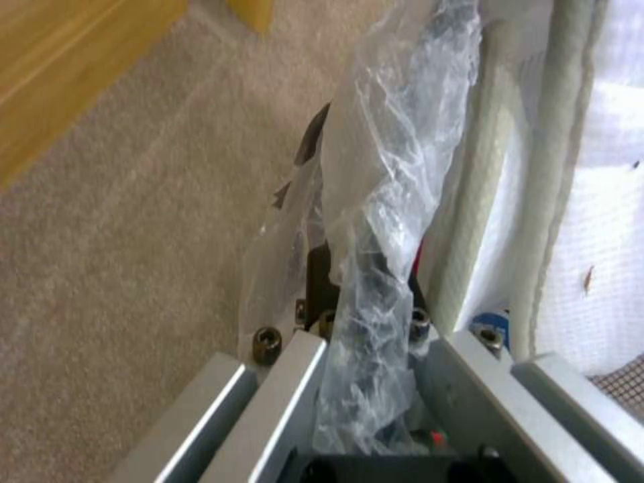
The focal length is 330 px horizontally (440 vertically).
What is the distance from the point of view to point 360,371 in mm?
102

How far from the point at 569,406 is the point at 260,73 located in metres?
0.637

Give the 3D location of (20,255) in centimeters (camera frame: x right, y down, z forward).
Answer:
(-37.0, 1.1, 39.9)

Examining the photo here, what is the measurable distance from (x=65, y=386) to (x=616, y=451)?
50.1 centimetres

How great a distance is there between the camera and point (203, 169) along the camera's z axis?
52.1 centimetres

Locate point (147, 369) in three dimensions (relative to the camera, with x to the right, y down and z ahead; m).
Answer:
(-0.225, 0.124, 0.425)

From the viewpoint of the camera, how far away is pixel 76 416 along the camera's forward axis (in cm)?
38.9

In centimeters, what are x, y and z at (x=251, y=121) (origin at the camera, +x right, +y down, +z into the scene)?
(-12.3, -16.4, 58.3)

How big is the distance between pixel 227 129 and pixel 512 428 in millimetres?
557

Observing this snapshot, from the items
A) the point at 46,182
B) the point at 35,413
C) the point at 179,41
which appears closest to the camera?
the point at 35,413

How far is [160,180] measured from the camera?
0.490m

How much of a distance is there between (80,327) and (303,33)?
586 mm

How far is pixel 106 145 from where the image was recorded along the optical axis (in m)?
0.473

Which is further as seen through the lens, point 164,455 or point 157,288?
point 157,288

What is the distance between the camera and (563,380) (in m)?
0.078

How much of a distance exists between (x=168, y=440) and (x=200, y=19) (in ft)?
2.181

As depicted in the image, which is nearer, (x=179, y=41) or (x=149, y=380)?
(x=149, y=380)

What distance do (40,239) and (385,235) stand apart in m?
0.486

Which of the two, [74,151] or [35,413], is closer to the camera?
[35,413]

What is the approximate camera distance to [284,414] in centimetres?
7.5

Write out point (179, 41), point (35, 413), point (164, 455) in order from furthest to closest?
point (179, 41), point (35, 413), point (164, 455)

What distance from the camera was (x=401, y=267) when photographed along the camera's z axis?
0.342 ft

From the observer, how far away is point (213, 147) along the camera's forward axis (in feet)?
1.768
